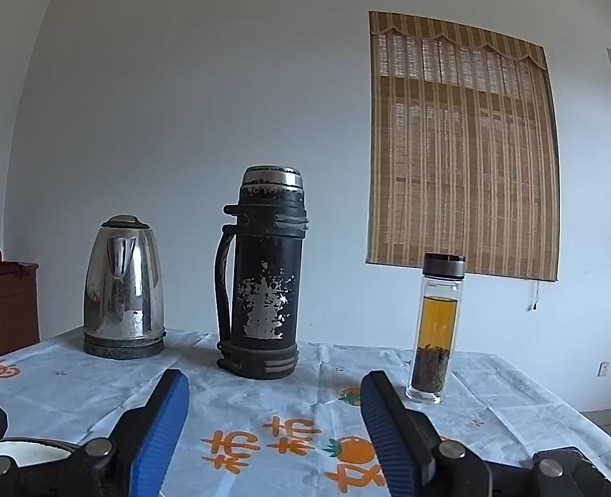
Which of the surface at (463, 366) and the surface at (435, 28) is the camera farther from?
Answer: surface at (435, 28)
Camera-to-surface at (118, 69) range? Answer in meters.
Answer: 1.95
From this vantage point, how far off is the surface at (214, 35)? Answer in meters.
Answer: 1.90
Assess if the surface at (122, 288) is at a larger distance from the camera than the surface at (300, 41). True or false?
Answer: false
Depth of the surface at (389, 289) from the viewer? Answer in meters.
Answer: 1.85
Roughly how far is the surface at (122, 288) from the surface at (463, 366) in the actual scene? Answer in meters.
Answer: 0.67
